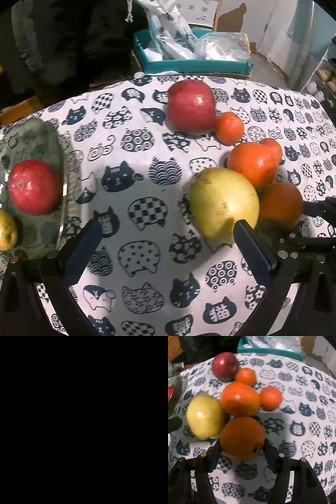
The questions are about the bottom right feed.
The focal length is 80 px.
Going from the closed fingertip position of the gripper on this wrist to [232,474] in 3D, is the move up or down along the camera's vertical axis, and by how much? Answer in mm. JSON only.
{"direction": "down", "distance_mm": 62}

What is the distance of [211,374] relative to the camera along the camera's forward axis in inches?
7.08

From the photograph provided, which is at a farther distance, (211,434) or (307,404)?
(307,404)

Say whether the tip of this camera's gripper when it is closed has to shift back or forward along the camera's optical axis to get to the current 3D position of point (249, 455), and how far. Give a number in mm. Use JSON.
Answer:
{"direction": "back", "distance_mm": 41}

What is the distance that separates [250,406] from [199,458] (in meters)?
0.09

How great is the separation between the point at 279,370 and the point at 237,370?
4.45 inches

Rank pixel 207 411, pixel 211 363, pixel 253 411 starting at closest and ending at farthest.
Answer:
pixel 207 411 < pixel 253 411 < pixel 211 363

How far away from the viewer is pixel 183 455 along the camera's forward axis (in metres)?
0.12

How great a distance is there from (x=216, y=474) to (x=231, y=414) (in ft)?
0.38

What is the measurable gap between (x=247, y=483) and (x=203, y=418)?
0.420 feet

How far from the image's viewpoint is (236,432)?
0.09m

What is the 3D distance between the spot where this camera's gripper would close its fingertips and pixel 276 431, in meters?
0.06

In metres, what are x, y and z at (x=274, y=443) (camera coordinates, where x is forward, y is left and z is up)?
(0.137, -0.042, -0.043)

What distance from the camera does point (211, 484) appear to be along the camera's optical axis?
95 millimetres

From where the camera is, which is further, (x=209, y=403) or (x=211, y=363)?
(x=211, y=363)

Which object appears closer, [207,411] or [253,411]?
[207,411]

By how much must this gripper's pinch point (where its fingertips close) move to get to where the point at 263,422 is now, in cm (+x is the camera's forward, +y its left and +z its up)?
(2.2, -3.6, 3.1)

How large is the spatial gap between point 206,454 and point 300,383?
0.24 meters

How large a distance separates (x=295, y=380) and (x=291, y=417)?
0.11 meters

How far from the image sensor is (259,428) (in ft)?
0.31

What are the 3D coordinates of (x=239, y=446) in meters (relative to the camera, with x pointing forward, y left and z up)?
(0.082, 0.013, -0.028)

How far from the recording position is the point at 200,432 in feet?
0.32

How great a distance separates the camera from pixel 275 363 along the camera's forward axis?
180mm

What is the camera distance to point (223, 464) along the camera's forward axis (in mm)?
123

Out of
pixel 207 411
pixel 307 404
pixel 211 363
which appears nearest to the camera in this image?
pixel 207 411

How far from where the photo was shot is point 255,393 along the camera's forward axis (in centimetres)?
11.1

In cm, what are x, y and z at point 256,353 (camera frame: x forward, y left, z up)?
(18.5, -2.1, 20.4)
